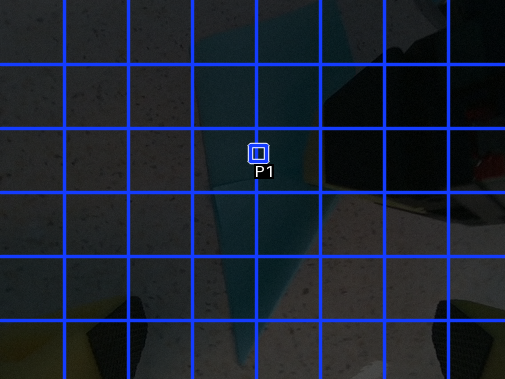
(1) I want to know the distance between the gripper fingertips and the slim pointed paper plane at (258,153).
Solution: ~13.5 cm
